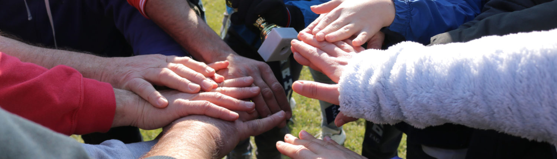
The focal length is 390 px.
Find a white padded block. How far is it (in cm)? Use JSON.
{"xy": [277, 44], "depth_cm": 63.7}
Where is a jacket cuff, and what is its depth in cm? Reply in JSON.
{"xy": [95, 107], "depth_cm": 55.1}
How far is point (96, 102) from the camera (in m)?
0.554
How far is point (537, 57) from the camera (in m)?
0.404
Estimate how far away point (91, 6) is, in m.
0.757
